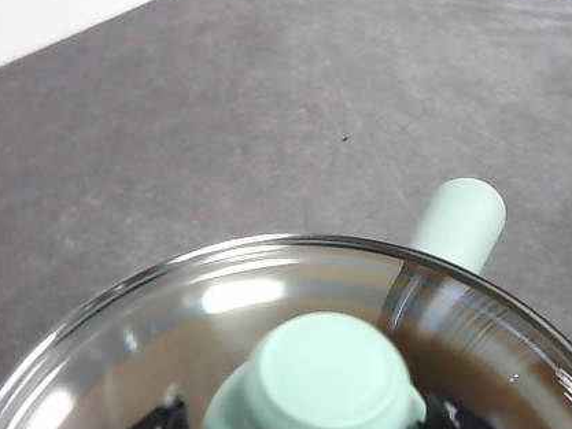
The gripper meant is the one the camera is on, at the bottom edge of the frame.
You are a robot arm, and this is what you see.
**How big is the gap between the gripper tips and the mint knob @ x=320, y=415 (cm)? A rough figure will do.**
2 cm

